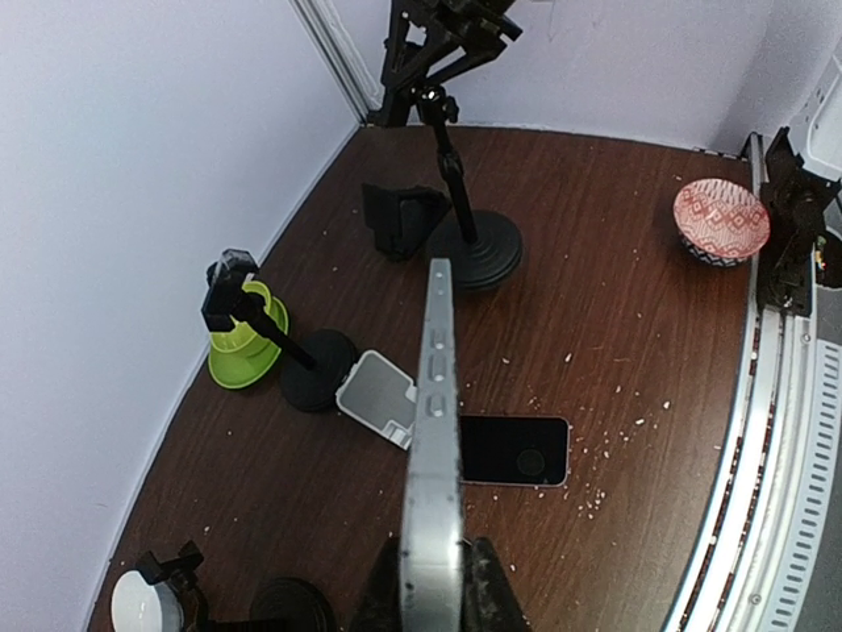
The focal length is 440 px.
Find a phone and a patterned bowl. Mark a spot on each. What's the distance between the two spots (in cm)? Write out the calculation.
Phone: pixel (507, 450), depth ≈ 42.8 cm
Patterned bowl: pixel (724, 223), depth ≈ 44.8 cm
Gap across the image ≈ 37.5 cm
Depth gap = 44.8 − 42.8 = 2.0 cm
Distance = √(gap across the image² + depth gap²) = √(37.5² + 2.0²) = 37.6 cm
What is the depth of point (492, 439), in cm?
43.8
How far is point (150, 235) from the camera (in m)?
0.548
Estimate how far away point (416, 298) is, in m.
0.561
